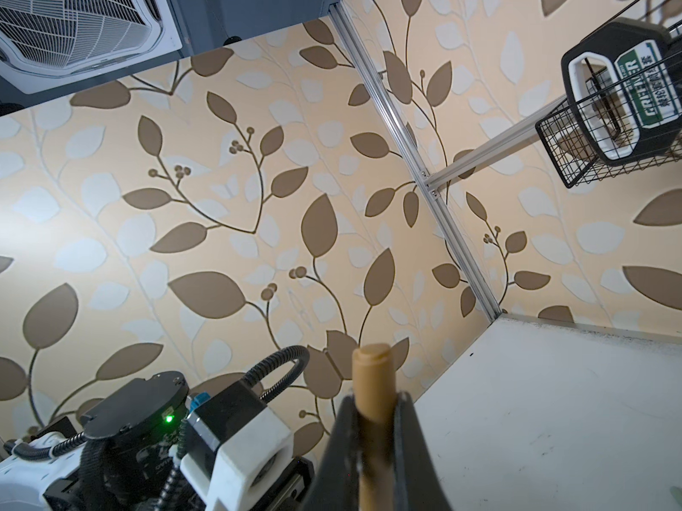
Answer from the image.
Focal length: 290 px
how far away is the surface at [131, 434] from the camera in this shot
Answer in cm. 20.8
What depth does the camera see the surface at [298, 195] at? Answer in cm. 75.7
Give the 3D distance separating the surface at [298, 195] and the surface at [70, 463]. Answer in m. 0.579
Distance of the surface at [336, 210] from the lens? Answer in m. 0.778
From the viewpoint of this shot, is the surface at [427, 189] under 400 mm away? no
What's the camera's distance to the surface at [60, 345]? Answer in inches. 25.0
